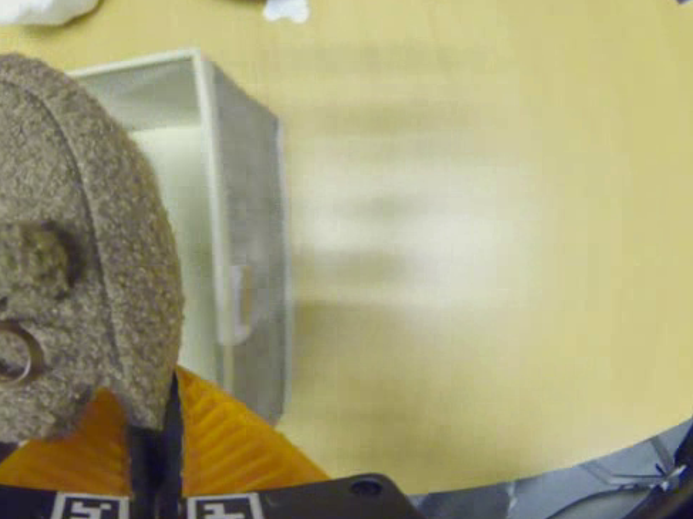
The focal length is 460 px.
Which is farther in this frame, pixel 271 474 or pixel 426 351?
pixel 426 351

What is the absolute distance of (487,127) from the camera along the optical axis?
33.9cm

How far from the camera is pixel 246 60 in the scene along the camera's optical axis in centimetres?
34.0

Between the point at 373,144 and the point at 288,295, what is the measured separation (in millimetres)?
146

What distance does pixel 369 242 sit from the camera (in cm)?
35.1

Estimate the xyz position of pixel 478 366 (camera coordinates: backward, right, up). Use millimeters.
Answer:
(-356, 115, -101)

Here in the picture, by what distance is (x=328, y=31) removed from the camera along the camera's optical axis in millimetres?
336

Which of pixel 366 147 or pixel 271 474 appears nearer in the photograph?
pixel 271 474

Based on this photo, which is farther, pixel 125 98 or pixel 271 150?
pixel 271 150

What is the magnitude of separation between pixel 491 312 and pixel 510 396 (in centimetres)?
9.0

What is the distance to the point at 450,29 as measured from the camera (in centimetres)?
33.3

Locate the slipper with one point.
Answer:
(43, 248)

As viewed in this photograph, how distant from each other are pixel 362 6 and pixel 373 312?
11.13 inches

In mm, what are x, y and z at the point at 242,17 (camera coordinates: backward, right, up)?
(-337, -76, 237)

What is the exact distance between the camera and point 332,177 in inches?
13.66

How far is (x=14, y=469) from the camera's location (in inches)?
2.93

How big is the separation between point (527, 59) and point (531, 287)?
20.6 centimetres

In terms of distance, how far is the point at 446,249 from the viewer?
0.35 metres
